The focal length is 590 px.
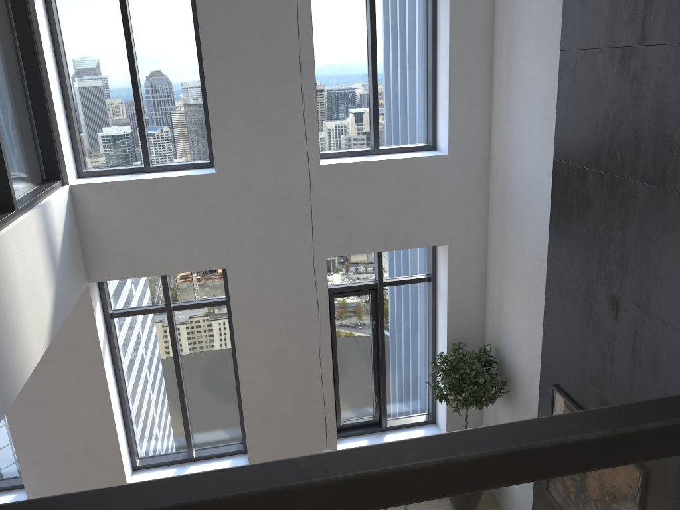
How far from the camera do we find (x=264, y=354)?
6178 mm

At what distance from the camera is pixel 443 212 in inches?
240

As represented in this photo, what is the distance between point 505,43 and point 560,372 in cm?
302

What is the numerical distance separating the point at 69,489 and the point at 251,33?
4.99 m

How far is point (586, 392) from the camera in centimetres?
413

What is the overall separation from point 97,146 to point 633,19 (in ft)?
15.3

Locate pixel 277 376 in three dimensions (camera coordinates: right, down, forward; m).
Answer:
(-0.67, 1.30, 6.28)

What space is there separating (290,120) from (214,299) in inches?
84.2

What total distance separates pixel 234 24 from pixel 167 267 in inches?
92.0

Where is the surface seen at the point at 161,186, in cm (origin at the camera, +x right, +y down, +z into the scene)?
(-166, -64, 548)

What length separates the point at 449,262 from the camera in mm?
6268

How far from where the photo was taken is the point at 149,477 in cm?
654

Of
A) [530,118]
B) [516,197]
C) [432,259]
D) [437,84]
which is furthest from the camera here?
[432,259]

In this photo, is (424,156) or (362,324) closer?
(424,156)

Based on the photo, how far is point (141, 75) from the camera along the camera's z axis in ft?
18.4

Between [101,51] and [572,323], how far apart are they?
4.72 meters

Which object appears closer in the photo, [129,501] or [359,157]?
[129,501]

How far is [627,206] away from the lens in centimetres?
348

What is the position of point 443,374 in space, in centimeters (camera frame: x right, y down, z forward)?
(113, 131, 646)

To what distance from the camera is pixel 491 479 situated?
648mm

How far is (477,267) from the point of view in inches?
250

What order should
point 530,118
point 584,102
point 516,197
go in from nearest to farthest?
point 584,102, point 530,118, point 516,197

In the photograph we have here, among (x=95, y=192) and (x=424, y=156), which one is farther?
(x=424, y=156)
